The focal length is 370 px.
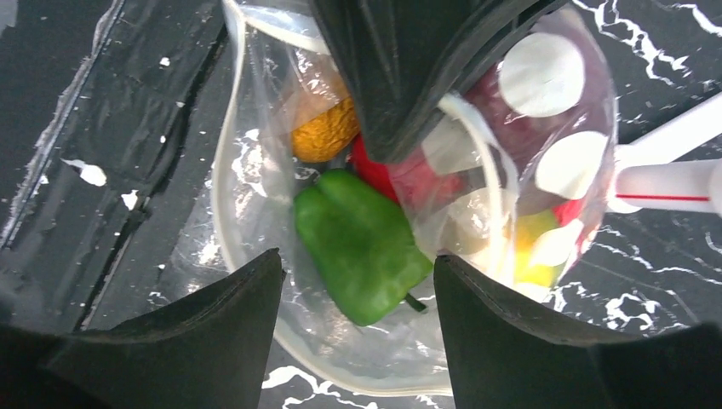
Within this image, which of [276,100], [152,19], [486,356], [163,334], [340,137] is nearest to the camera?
[163,334]

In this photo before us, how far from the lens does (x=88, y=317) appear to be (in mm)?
254

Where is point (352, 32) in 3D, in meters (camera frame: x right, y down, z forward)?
(-0.003, -0.064, 0.134)

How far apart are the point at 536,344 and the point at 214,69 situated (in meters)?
0.261

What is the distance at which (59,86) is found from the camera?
24.1cm

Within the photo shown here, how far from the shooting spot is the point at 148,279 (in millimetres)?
254

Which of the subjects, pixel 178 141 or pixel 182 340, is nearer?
pixel 182 340

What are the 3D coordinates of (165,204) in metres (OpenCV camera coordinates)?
(-0.136, -0.002, 0.254)

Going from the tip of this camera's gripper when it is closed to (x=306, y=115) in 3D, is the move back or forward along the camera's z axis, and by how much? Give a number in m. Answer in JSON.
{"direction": "forward", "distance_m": 0.020}

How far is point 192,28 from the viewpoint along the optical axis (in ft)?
0.822

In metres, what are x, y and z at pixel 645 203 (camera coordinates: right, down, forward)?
(0.158, -0.003, 0.204)

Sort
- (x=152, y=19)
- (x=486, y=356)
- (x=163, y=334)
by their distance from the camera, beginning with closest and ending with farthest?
(x=163, y=334), (x=486, y=356), (x=152, y=19)

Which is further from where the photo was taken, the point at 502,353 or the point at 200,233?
the point at 200,233

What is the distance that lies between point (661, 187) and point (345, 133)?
0.166 meters

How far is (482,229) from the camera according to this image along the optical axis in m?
0.146

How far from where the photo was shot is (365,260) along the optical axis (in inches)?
7.75

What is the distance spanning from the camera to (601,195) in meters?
0.164

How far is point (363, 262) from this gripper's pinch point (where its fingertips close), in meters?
0.049

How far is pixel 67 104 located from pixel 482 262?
0.276 meters

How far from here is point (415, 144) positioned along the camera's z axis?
0.513 ft

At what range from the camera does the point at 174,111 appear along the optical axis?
25.2cm

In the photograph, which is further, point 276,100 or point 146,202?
point 146,202

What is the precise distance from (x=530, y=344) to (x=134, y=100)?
0.278 m

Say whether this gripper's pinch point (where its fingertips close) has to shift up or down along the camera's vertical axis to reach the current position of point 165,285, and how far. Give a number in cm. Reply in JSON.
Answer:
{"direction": "down", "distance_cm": 3.5}

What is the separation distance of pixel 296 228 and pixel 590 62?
0.511 ft

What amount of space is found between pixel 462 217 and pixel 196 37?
0.721ft

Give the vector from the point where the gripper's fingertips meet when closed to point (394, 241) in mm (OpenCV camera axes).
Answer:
(19, -1, 48)
